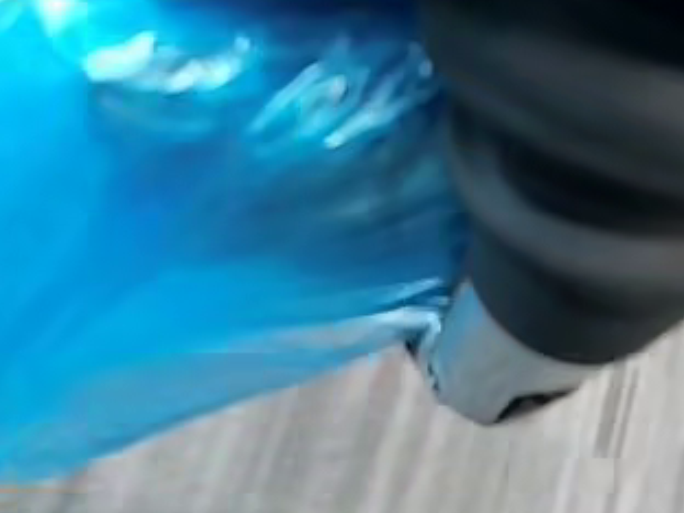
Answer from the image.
So which is further, the surface at (x=218, y=257) or the surface at (x=347, y=446)? Answer in a sentence.
Answer:
Comparing the surface at (x=347, y=446) and the surface at (x=218, y=257), the more distant object is the surface at (x=347, y=446).
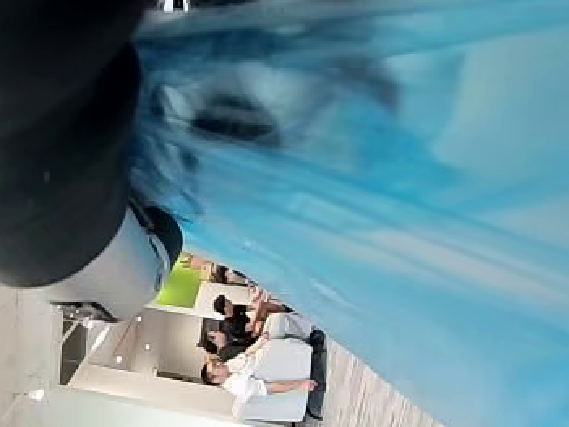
So which is further, the surface at (x=363, y=127) or the surface at (x=122, y=132)? Answer in a sentence.
Answer:
Comparing the surface at (x=122, y=132) and the surface at (x=363, y=127), the more distant object is the surface at (x=363, y=127).
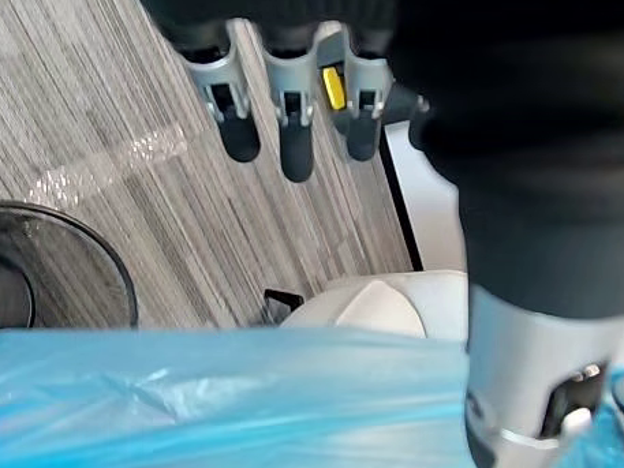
So which is further, the surface at (x=29, y=258) or the surface at (x=590, y=431)? Answer in a sentence.
Answer:
Comparing the surface at (x=590, y=431) and the surface at (x=29, y=258), the more distant object is the surface at (x=29, y=258).
